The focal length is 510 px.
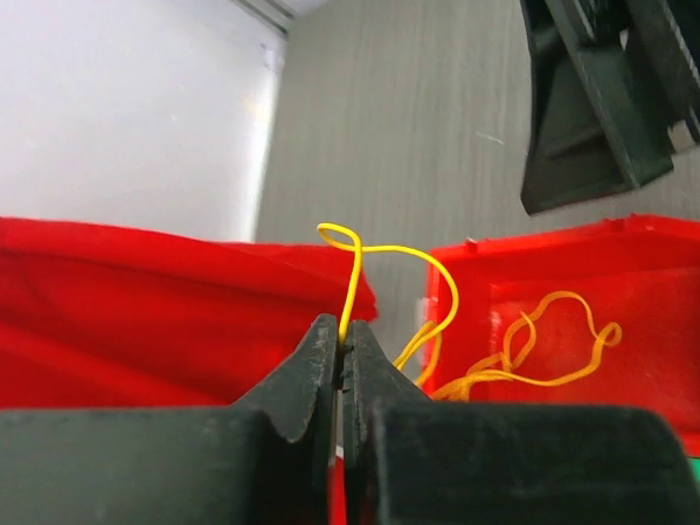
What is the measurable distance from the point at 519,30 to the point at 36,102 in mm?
457

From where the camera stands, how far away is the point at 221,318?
1.015 ft

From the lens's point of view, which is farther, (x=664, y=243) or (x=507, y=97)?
(x=507, y=97)

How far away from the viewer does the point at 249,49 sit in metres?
0.678

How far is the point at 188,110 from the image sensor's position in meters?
0.607

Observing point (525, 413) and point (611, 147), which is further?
point (611, 147)

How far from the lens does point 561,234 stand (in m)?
0.294

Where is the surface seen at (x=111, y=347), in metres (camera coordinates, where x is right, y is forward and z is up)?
(-0.128, 0.269, -0.046)

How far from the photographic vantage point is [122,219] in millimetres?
543

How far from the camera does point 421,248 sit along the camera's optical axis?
45.5 centimetres

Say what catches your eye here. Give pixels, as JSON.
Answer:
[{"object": "cable", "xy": [357, 276]}]

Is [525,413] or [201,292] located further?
[201,292]

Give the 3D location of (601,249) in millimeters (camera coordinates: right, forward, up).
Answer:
(147, 295, 7)

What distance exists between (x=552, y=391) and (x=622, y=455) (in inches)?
13.62

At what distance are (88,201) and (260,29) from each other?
34.3 cm

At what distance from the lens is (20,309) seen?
0.237 meters

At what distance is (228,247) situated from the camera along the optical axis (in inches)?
11.41

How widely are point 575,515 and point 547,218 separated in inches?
15.04
